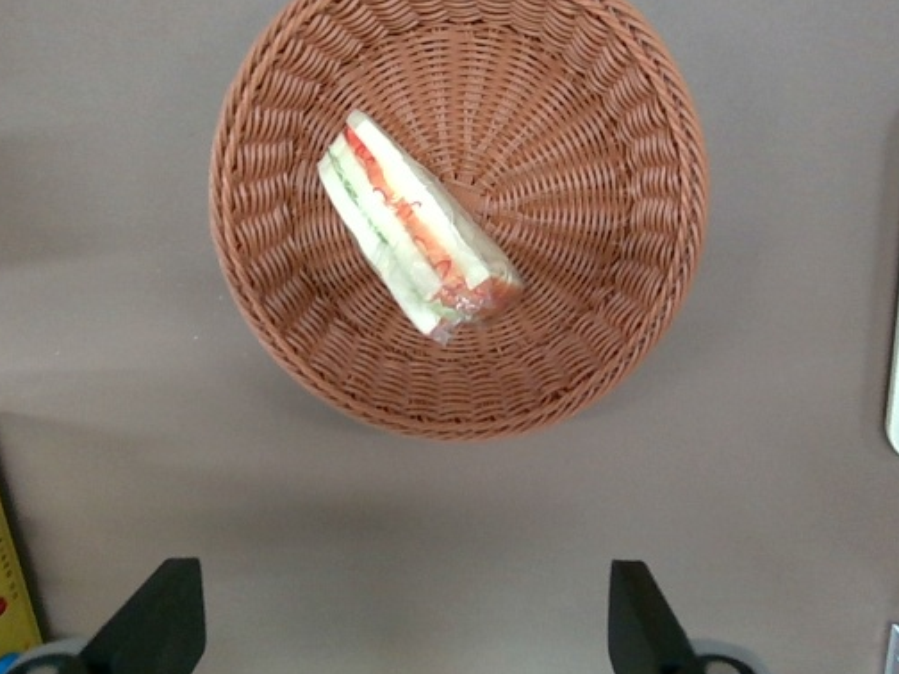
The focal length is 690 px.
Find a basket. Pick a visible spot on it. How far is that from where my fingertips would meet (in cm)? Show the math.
Where the fingertips would meet: at (411, 569), depth ~ 16.3 cm
Basket: at (503, 63), depth ~ 41.8 cm
Forward = object depth - fingertip depth = 41.8 - 16.3 = 25.5 cm
Right of the fingertips ~ 3.7 cm
Down from the fingertips ~ -22.5 cm
Distance = sqrt(forward**2 + right**2 + down**2) = sqrt(25.5**2 + 3.7**2 + (-22.5)**2) = 34.2 cm
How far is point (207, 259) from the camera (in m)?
0.476
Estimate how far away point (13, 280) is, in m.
0.484
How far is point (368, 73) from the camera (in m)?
0.427
